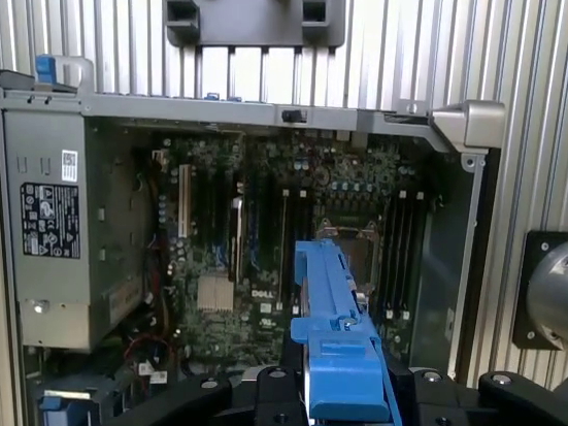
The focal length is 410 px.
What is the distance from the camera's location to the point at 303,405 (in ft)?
0.330

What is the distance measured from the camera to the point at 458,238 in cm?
37.1

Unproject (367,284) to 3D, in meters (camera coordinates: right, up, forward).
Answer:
(0.103, -0.088, 0.499)

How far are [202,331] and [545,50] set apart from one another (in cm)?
54.0

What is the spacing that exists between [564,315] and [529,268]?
2.81 inches

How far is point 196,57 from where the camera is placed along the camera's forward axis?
1.603ft

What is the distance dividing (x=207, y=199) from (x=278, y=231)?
0.094 m

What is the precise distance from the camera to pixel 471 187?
1.107 feet

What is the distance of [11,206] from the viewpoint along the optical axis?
35.5 cm

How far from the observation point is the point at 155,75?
49.2cm

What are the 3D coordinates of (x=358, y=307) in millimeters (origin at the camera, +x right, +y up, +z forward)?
(31, -40, 169)

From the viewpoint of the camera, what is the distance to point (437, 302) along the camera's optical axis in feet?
1.415

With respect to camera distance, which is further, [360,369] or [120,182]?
[120,182]

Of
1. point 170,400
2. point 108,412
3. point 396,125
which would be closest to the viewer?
point 170,400

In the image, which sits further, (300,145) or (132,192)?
(300,145)

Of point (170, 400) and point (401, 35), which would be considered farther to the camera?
point (401, 35)

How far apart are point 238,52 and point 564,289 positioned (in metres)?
0.473

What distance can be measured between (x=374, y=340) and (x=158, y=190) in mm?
403

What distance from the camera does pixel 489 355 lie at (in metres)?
0.537

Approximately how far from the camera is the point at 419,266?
0.494 m

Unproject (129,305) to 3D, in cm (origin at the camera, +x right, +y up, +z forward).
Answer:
(-17.2, -10.4, 45.8)

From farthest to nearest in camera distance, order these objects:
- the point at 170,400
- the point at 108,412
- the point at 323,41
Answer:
the point at 323,41
the point at 108,412
the point at 170,400

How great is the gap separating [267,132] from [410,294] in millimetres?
264
